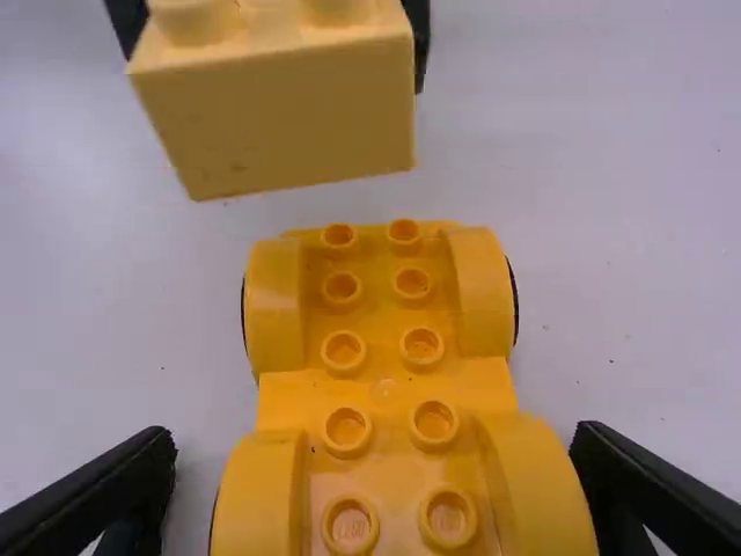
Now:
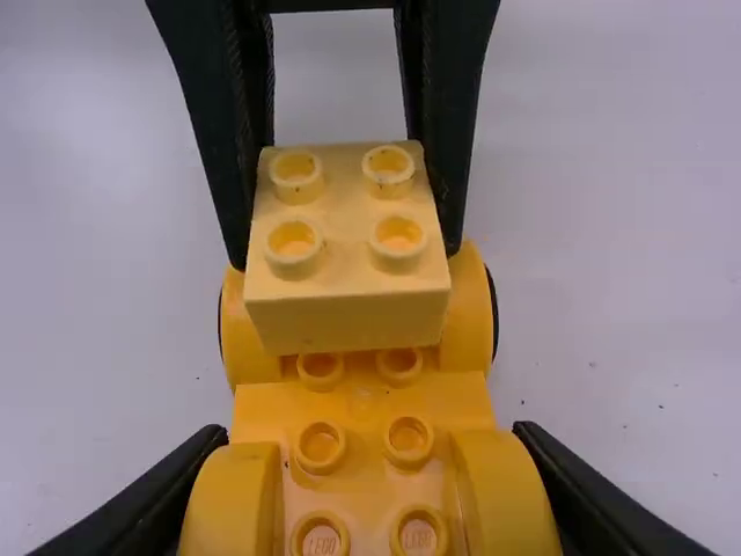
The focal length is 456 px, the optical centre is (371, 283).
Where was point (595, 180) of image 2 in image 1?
[538, 157]
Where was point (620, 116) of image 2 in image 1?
[560, 97]
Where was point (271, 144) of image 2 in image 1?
moved
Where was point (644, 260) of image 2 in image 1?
[585, 227]
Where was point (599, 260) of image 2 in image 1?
[543, 230]
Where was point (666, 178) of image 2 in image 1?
[604, 151]
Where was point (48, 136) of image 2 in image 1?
[1, 151]
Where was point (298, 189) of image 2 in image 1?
moved
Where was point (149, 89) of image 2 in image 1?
[103, 100]
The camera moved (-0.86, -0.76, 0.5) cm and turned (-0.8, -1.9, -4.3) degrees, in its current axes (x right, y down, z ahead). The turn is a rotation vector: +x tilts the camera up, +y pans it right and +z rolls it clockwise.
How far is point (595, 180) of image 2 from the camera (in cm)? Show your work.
Match in image 1: (538, 157)
Lens distortion: small
Corrected for the turn = (538, 157) rotated by (0.8, 1.9, 4.3) degrees = (565, 162)
Disparity in x = 565 − 595 = -30 px
Pixels from centre = 565 − 371 = 194 px
Depth = (focal length × move right − pixels from centre × move ahead) / disparity = (456 × (-0.86) − 194 × 0.5) / (-30) = (-392.16 − 97) / (-30) = -489.16 / (-30) = 16.3 cm
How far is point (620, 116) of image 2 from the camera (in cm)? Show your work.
Match in image 1: (560, 97)
Lens distortion: small
Corrected for the turn = (560, 97) rotated by (0.8, 1.9, 4.3) degrees = (593, 102)
Disparity in x = 593 − 620 = -27 px
Pixels from centre = 593 − 371 = 222 px
Depth = (focal length × move right − pixels from centre × move ahead) / disparity = (456 × (-0.86) − 222 × 0.5) / (-27) = (-392.16 − 111) / (-27) = -503.16 / (-27) = 18.6 cm
